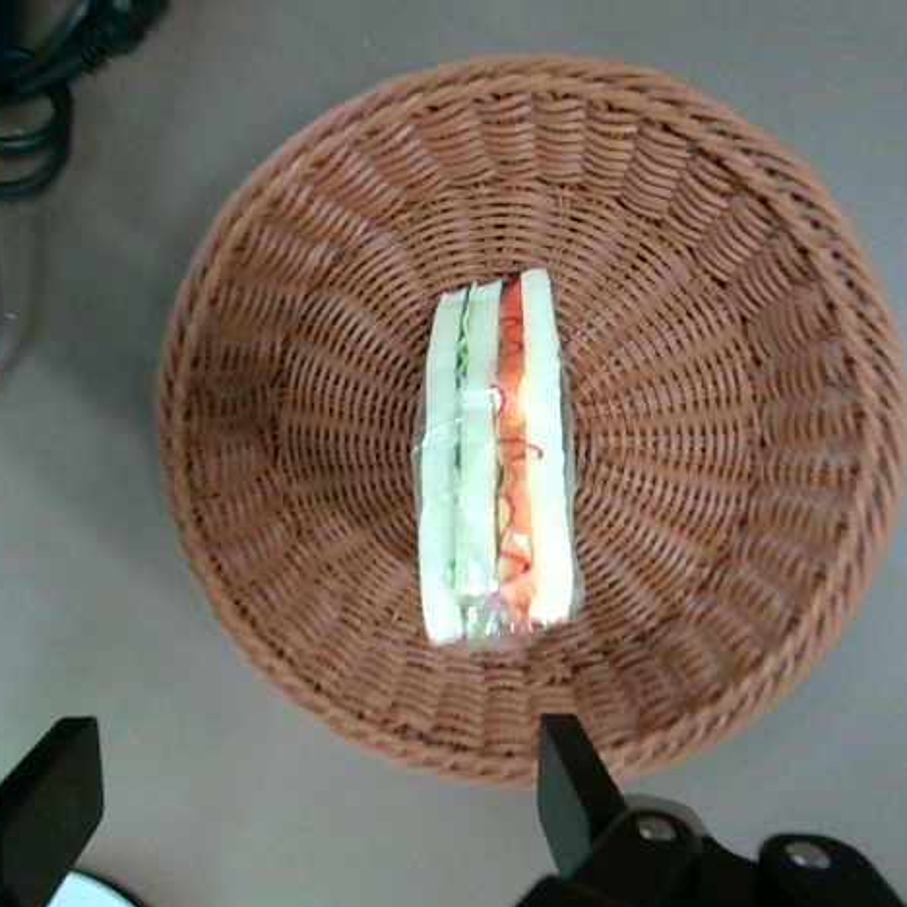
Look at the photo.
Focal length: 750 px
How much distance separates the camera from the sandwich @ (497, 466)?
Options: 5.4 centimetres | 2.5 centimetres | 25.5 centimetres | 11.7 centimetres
25.5 centimetres
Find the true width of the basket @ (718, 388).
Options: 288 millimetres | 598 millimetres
288 millimetres
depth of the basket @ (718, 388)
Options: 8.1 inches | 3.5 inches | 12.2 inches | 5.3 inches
12.2 inches
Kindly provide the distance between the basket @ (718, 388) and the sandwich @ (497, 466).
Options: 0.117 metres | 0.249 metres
0.117 metres
